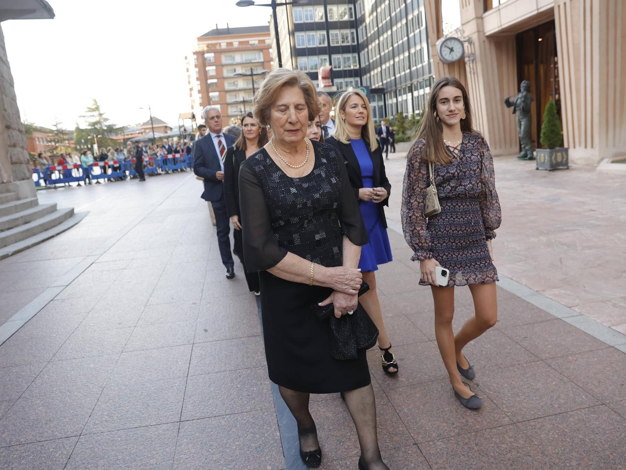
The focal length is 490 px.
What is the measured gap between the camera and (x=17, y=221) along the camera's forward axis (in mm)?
10893

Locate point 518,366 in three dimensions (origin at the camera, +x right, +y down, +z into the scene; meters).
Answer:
(1.43, 0.91, 3.39)

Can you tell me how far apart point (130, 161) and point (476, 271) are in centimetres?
3051

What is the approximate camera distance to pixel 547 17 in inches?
632

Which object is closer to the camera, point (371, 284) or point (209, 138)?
point (371, 284)

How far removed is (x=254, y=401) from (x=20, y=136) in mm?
13990

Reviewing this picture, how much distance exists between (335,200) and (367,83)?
60236 mm

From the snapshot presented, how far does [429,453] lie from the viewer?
259cm

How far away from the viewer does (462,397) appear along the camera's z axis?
2.99m

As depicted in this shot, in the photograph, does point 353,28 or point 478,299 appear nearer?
point 478,299

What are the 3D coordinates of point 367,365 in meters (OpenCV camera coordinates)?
(0.25, 0.61, 2.29)

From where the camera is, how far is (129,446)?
2.92m

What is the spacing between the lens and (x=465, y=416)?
9.47 ft

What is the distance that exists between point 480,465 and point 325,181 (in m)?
1.61

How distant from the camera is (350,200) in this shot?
7.84ft

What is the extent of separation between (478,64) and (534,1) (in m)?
3.40

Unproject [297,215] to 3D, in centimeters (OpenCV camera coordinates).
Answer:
(-7, -9, 224)

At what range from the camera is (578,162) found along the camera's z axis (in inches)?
568

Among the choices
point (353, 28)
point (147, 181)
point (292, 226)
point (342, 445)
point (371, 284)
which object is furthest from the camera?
point (353, 28)

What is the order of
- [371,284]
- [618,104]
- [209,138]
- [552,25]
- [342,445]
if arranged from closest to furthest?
1. [342,445]
2. [371,284]
3. [209,138]
4. [618,104]
5. [552,25]

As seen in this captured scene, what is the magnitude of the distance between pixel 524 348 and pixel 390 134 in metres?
25.5

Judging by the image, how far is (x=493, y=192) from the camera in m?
2.90

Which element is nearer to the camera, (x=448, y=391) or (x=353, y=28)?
(x=448, y=391)
